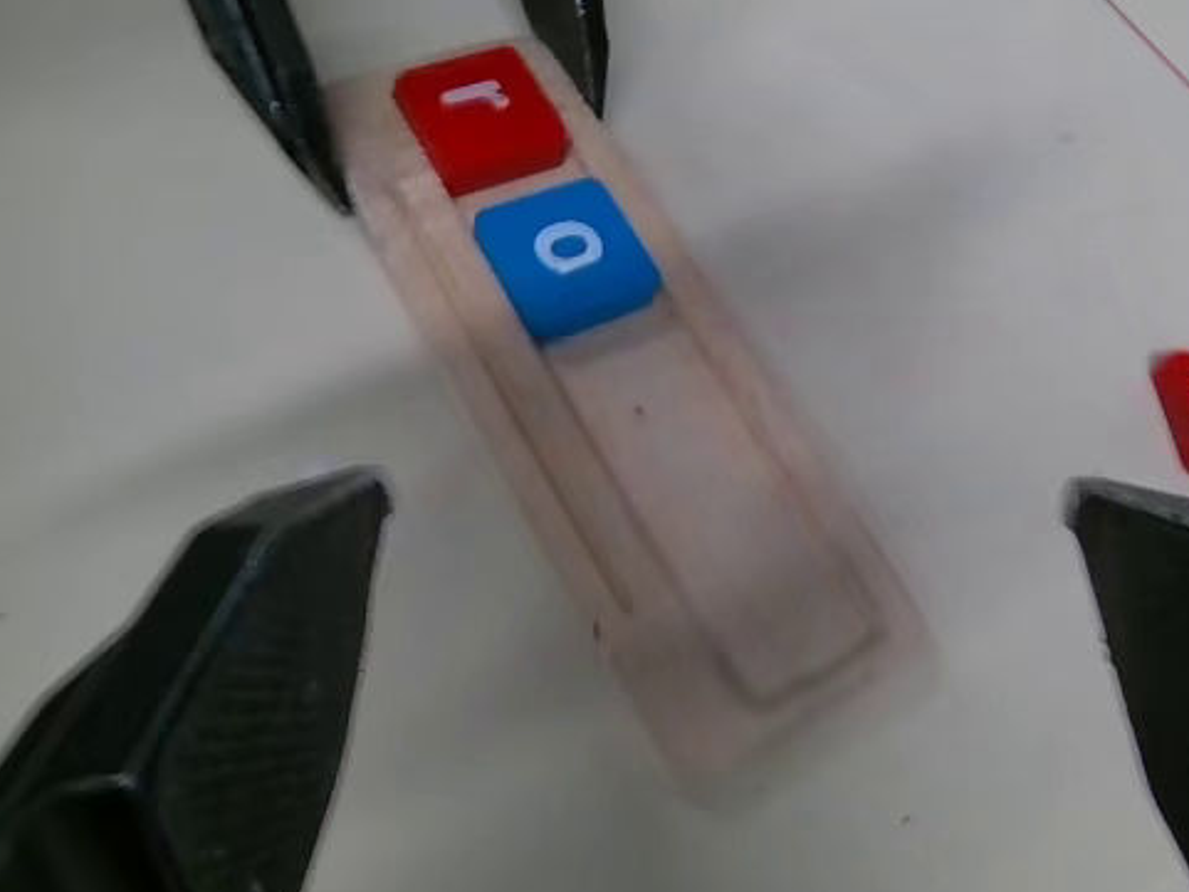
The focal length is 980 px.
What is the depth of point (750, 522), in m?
0.217
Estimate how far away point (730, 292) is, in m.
0.247
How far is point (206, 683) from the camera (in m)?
0.063
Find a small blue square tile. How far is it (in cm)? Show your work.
Position in the image: (564, 250)
Endpoints: (536, 194), (601, 324)
Apparent span = √((601 - 536)² + (324 - 194)²) = 145 px
Real span ≈ 3.5 cm
Depth = focal length · real span / apparent span = 980 · 3.5 / 145 = 23.7 cm
